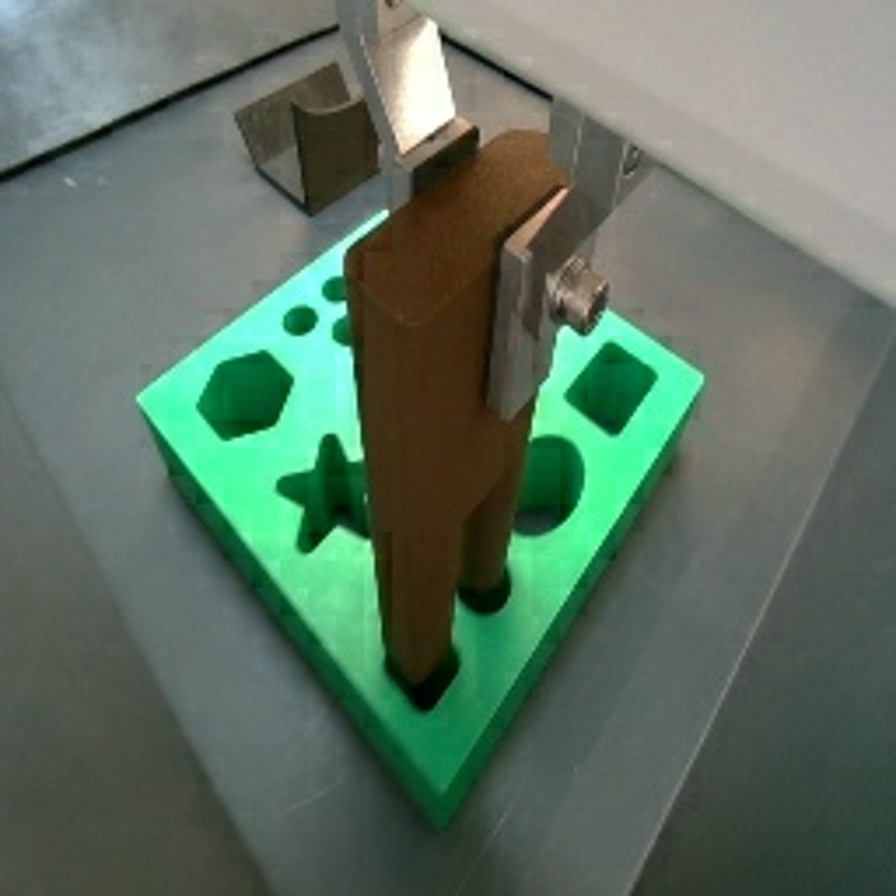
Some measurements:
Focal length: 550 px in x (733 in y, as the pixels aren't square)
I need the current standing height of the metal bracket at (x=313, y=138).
About 6.7 centimeters
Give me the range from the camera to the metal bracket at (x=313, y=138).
About 44.8 centimeters
